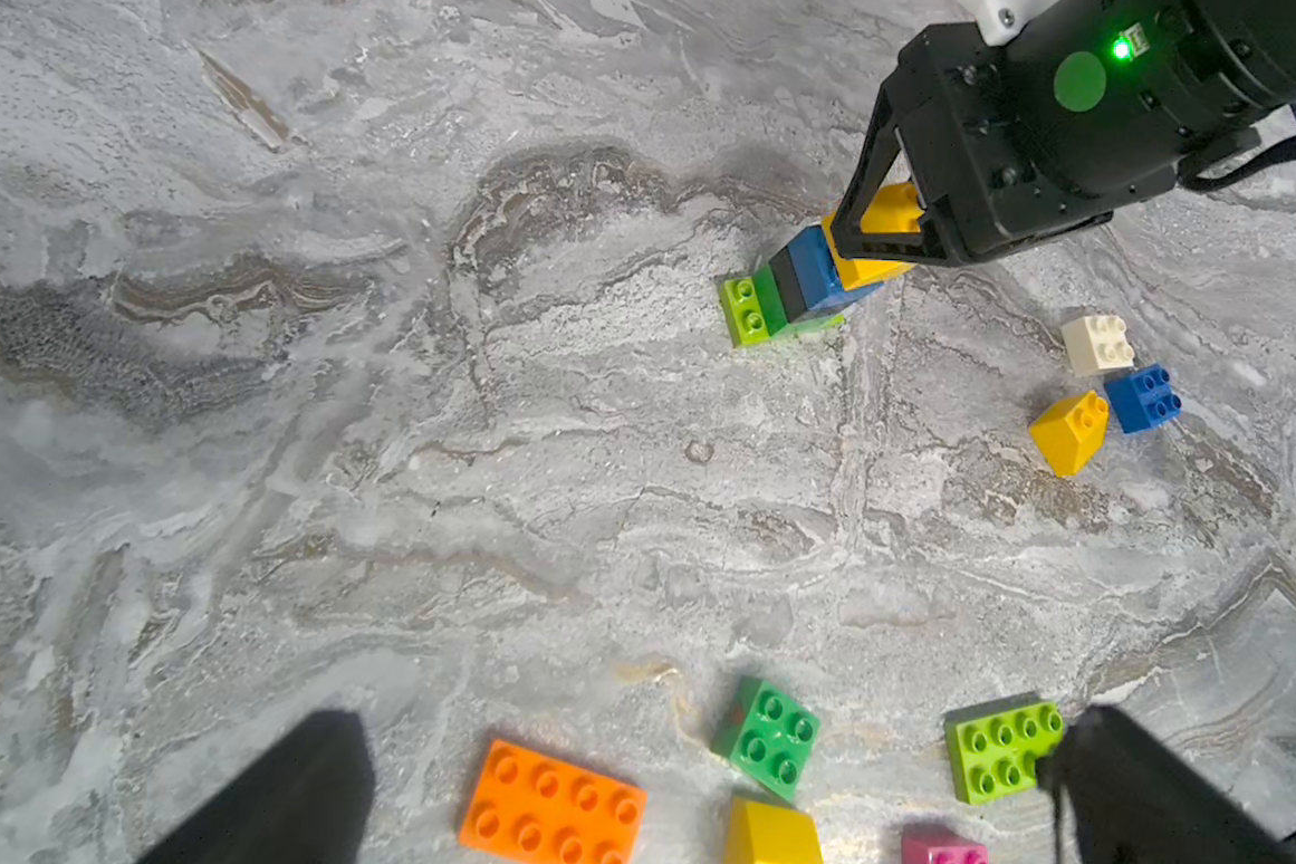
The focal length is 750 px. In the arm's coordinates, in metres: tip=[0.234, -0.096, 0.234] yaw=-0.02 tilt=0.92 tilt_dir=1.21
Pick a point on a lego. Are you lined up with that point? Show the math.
Lego: pixel (554, 817)
Spot straight below the gripper: (484, 684)
Gap right in the picture ≈ 0.029 m
Gap up in the picture ≈ -0.042 m
Picture right, in the arm's axes = (cos(yaw), sin(yaw)) = (cos(-0.02), sin(-0.02)) = (1.000, -0.020)
Picture up, in the arm's axes = (-sin(yaw), cos(yaw)) = (0.020, 1.000)
Move = gap right · picture right + gap up · picture up = 0.029 · (1.000, -0.020) + (-0.042) · (0.020, 1.000) = (0.028, -0.043) m
New position = tip + move = (0.234, -0.096) + (0.028, -0.043) = (0.262, -0.139) m
Length of the move = √(0.028² + (-0.043)²) = 0.051 m
Lined up (within 0.02 m)? 0.051 ≥ 0.02, so no
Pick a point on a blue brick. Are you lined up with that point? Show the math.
Blue brick: pixel (1142, 403)
Spot straight below the gripper: (484, 684)
Gap right in the picture ≈ 0.363 m
Gap up in the picture ≈ 0.136 m
Picture right, in the arm's axes = (cos(yaw), sin(yaw)) = (cos(-0.02), sin(-0.02)) = (1.000, -0.020)
Picture up, in the arm's axes = (-sin(yaw), cos(yaw)) = (0.020, 1.000)
Move = gap right · picture right + gap up · picture up = 0.363 · (1.000, -0.020) + 0.136 · (0.020, 1.000) = (0.366, 0.129) m
New position = tip + move = (0.234, -0.096) + (0.366, 0.129) = (0.600, 0.033) m
Length of the move = √(0.366² + 0.129²) = 0.388 m
Lined up (within 0.02 m)? 0.388 ≥ 0.02, so no
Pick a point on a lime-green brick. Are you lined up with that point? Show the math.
Lime-green brick: pixel (1000, 742)
Spot straight below the gripper: (484, 684)
Gap right in the picture ≈ 0.237 m
Gap up in the picture ≈ -0.029 m
Picture right, in the arm's axes = (cos(yaw), sin(yaw)) = (cos(-0.02), sin(-0.02)) = (1.000, -0.020)
Picture up, in the arm's axes = (-sin(yaw), cos(yaw)) = (0.020, 1.000)
Move = gap right · picture right + gap up · picture up = 0.237 · (1.000, -0.020) + (-0.029) · (0.020, 1.000) = (0.236, -0.034) m
New position = tip + move = (0.234, -0.096) + (0.236, -0.034) = (0.470, -0.130) m
Length of the move = √(0.236² + (-0.034)²) = 0.238 m
Lined up (within 0.02 m)? 0.238 ≥ 0.02, so no
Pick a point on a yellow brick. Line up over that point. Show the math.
Yellow brick: pixel (1067, 431)
Spot straight below the gripper: (484, 684)
Gap right in the picture ≈ 0.301 m
Gap up in the picture ≈ 0.115 m
Picture right, in the arm's axes = (cos(yaw), sin(yaw)) = (cos(-0.02), sin(-0.02)) = (1.000, -0.020)
Picture up, in the arm's axes = (-sin(yaw), cos(yaw)) = (0.020, 1.000)
Move = gap right · picture right + gap up · picture up = 0.301 · (1.000, -0.020) + 0.115 · (0.020, 1.000) = (0.303, 0.109) m
New position = tip + move = (0.234, -0.096) + (0.303, 0.109) = (0.537, 0.013) m
Length of the move = √(0.303² + 0.109²) = 0.322 m
Lined up before moving (within 0.02 m)? 0.322 ≥ 0.02, so no
